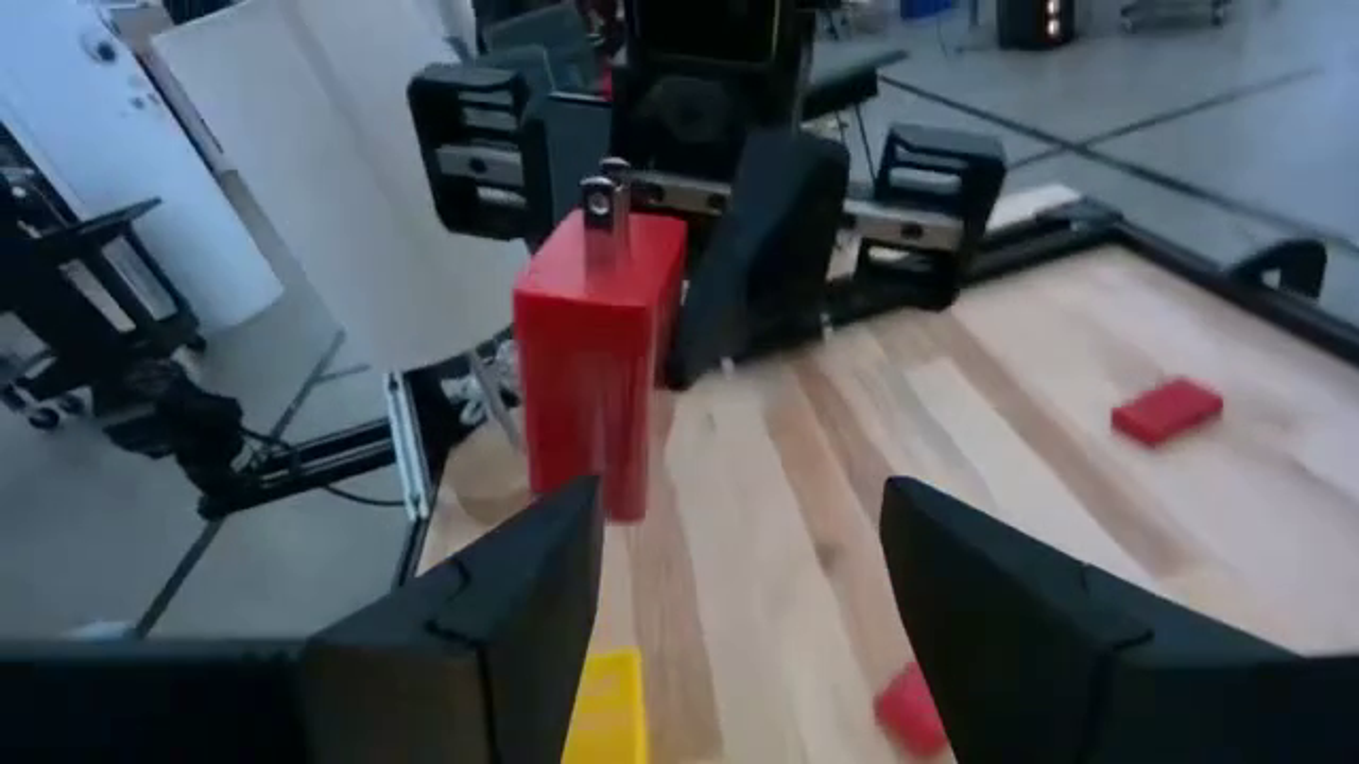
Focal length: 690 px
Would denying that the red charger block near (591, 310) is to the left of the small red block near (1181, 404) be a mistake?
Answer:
Yes.
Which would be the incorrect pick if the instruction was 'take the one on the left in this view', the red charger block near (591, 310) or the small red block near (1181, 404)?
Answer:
The small red block.
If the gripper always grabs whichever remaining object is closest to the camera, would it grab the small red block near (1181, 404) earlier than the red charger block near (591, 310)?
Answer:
No.
